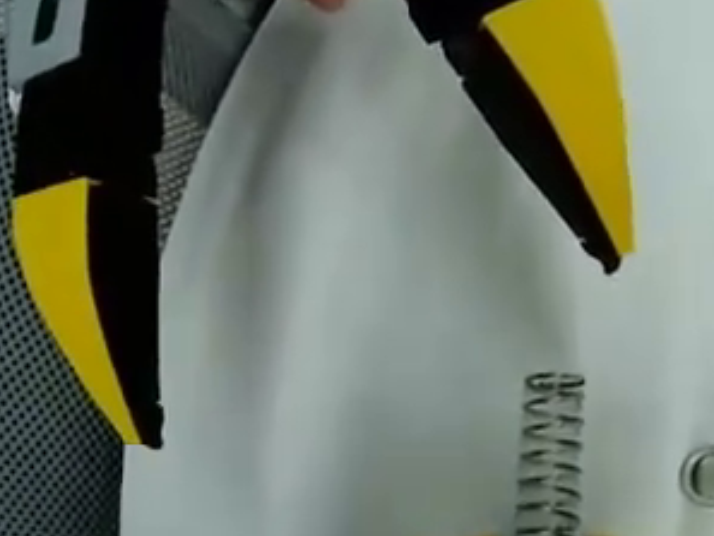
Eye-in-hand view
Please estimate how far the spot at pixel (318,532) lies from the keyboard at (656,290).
no keyboard in this image
what's the gap in depth from the spot at pixel (542,147) to the spot at pixel (236,32)
about 5.2 inches
Can you see a spring? (Y/N)
Y
